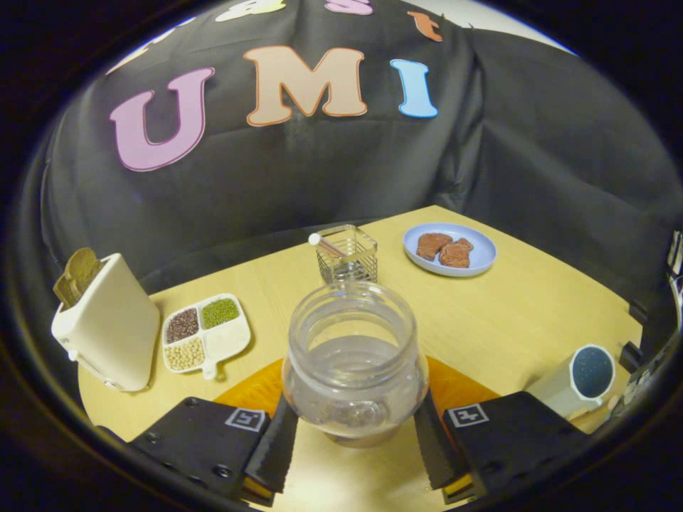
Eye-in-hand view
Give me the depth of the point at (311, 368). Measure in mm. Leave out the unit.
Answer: 84
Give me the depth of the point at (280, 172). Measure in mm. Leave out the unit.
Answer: 536
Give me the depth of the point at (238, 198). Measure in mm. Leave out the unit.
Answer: 518
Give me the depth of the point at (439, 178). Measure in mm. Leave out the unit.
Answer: 770
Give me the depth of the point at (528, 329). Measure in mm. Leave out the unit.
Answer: 260
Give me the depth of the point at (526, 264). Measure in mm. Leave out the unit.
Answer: 417
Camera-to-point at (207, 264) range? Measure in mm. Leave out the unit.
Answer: 555
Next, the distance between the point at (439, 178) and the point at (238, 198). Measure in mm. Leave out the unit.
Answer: 683
